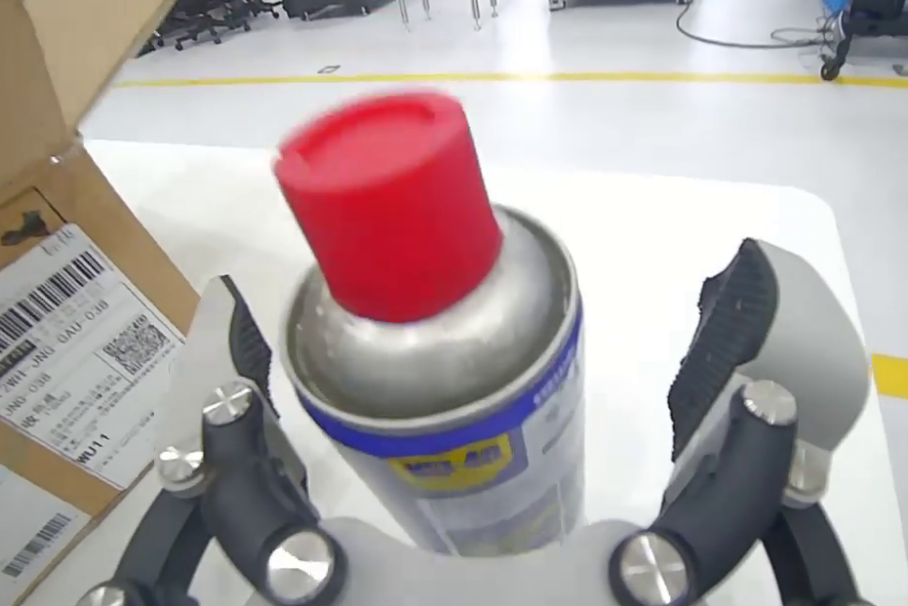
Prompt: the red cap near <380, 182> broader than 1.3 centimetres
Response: Yes

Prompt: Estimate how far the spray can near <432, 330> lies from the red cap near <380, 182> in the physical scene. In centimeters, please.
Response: They're about 3.0 centimetres apart.

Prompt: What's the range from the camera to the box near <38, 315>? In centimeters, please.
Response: Maybe 18.9 centimetres.

